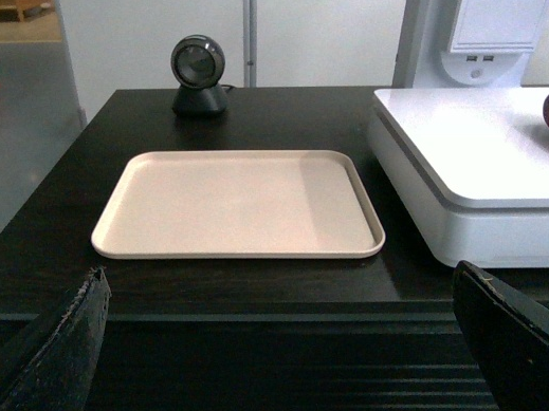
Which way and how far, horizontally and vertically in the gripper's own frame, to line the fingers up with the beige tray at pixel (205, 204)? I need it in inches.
1.9in left; 8.2in down
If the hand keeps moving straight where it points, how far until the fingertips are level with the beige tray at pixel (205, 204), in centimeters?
about 35.0cm
